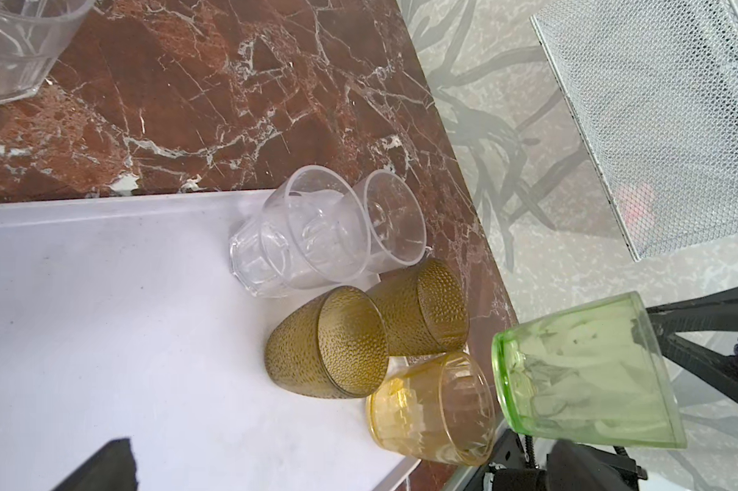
Q1. In which direction, left or right, would the marble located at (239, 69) need to slide to be horizontally centred in this wrist-camera image?
A1. right

Q2. If the robot picked up the marble and carried it over to the amber tumbler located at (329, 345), would it move up or down in the image?
A2. down

Q3. Is the amber tumbler supposed to come closer to the camera or go farther from the camera to get to the marble?
A3. farther

